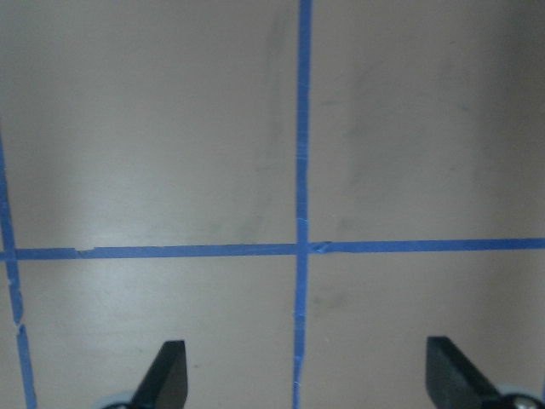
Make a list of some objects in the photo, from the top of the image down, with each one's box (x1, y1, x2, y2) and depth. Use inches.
- blue tape: [292, 0, 313, 409], 12.2 in
- blue tape: [0, 135, 37, 409], 12.8 in
- blue tape: [310, 238, 545, 254], 13.4 in
- blue tape: [16, 244, 295, 260], 13.1 in

